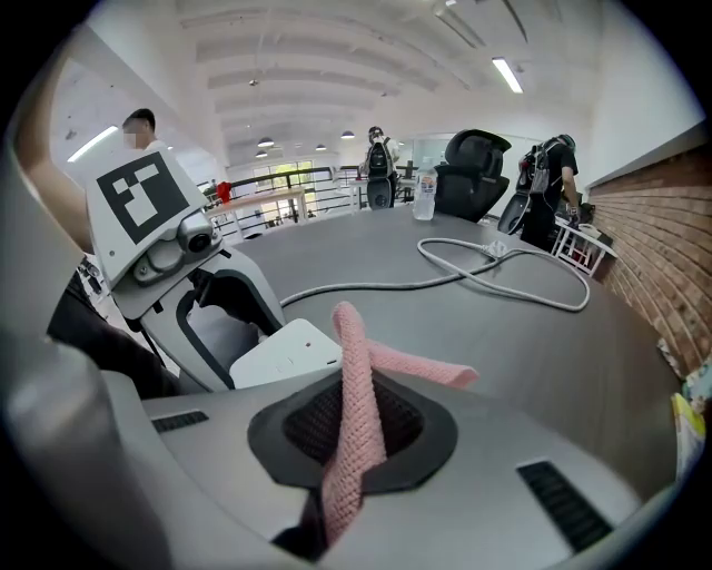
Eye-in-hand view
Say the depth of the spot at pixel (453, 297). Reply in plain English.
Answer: The distance between the lens and the spot at pixel (453, 297) is 21.4 cm.
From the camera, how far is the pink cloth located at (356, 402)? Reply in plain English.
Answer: The distance between the lens and the pink cloth located at (356, 402) is 7.3 cm.
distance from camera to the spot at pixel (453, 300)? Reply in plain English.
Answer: Judging by eye, the spot at pixel (453, 300) is 21.0 cm from the camera.
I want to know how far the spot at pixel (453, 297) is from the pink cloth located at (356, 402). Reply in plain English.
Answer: The pink cloth located at (356, 402) lies at a distance from the spot at pixel (453, 297) of about 19.7 cm.
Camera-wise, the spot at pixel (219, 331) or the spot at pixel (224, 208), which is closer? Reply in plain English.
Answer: Checking the spot at pixel (219, 331) against the spot at pixel (224, 208), the one with less depth is the spot at pixel (219, 331).
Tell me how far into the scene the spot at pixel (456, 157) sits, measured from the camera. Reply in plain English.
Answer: In this image, the depth of the spot at pixel (456, 157) is roughly 52.2 cm.
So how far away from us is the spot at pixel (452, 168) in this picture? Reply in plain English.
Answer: Judging by eye, the spot at pixel (452, 168) is 52.9 cm from the camera.
